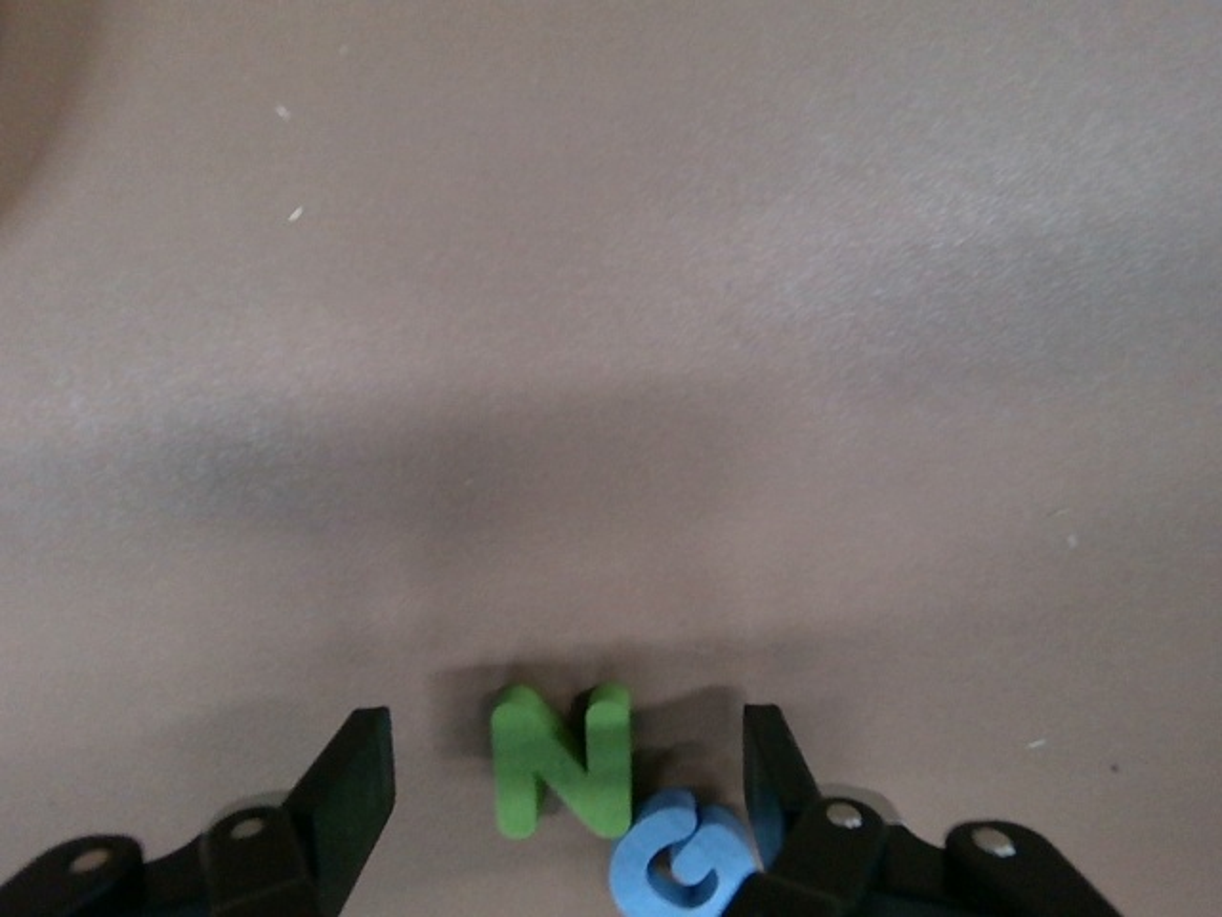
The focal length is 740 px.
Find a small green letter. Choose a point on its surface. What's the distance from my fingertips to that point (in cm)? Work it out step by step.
Where the fingertips would meet: pixel (566, 730), depth ~ 16.4 cm
Small green letter: pixel (537, 755), depth ~ 15.7 cm
Ahead = object depth - fingertip depth = 15.7 - 16.4 = -0.7 cm
Right of the fingertips ~ -0.6 cm
Down from the fingertips ~ 0.3 cm
Straight-line distance = sqrt(ahead**2 + right**2 + down**2) = sqrt((-0.7)**2 + (-0.6)**2 + 0.3**2) = 1.0 cm
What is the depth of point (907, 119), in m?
0.145
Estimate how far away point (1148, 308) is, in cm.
14.8
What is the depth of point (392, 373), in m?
0.156
